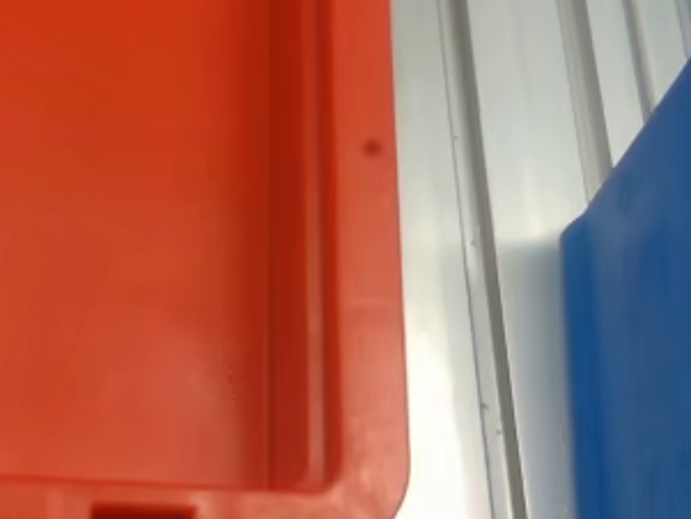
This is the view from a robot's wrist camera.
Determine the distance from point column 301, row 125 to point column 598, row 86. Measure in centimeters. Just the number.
13.1

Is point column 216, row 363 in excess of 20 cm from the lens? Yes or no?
Yes

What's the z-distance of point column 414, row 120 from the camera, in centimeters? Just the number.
43.2

